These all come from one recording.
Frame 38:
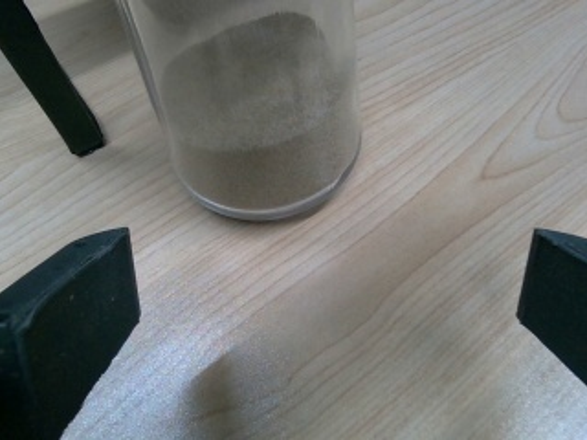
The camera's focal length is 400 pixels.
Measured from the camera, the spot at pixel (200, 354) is 15 cm away.
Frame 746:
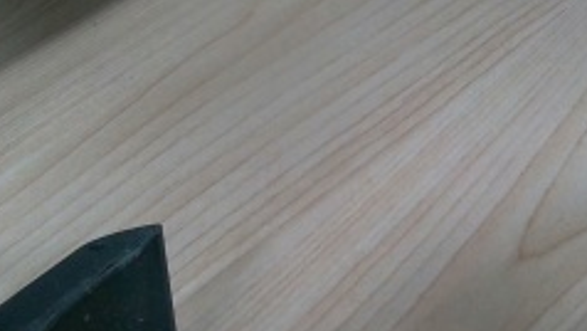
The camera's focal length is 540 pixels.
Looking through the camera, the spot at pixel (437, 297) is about 19 cm away.
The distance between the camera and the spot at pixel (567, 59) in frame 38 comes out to 24 cm.
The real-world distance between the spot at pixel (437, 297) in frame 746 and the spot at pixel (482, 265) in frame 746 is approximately 2 cm.
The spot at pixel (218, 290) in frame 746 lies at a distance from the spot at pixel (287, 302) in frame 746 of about 3 cm.
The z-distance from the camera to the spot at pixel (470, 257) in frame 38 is 17 cm.
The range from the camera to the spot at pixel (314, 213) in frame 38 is 18 cm.
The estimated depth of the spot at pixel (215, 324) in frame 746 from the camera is 21 cm.
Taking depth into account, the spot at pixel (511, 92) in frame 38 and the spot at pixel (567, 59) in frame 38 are 5 cm apart.
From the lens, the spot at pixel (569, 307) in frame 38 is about 8 cm away.
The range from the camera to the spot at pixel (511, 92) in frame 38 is 22 cm.
